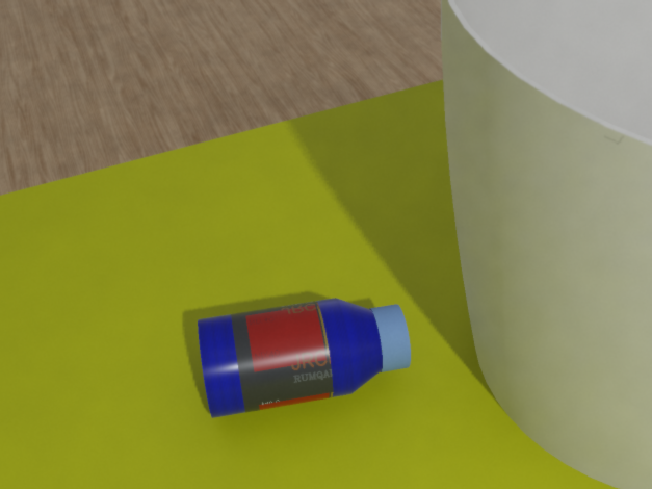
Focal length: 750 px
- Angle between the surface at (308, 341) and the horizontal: 27°
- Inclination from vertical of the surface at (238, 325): 81°
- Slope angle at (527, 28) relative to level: 81°
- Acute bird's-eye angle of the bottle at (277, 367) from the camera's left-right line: 11°
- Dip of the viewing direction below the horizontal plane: 44°
